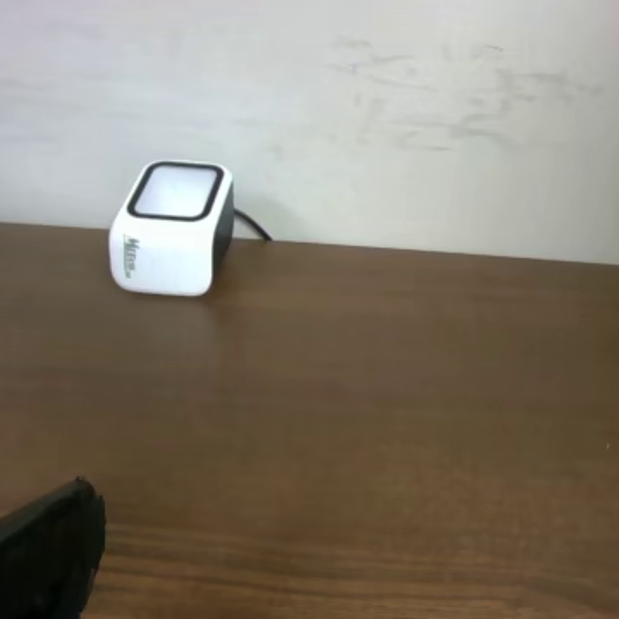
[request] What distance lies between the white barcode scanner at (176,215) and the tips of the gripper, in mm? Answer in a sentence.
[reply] The white barcode scanner at (176,215) is located 449 mm from the end effector's fingertips.
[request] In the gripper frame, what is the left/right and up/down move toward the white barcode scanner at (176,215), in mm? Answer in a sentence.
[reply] To center the white barcode scanner at (176,215) on the tool axis, the gripper moves 173 mm to the left and 60 mm down.
